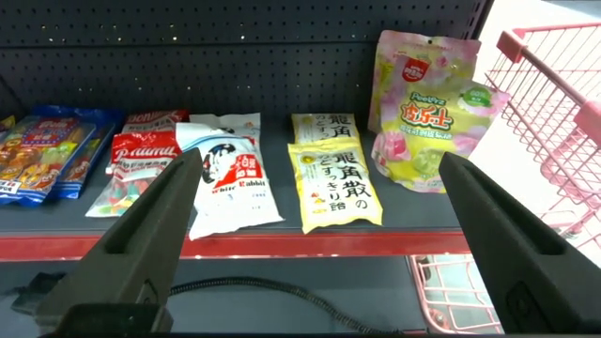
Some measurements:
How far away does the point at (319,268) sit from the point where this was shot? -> 77.3 cm
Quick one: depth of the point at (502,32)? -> 47.1 cm
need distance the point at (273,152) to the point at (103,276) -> 48.5 cm
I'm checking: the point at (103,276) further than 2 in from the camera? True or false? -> true
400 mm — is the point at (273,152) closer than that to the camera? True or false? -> false
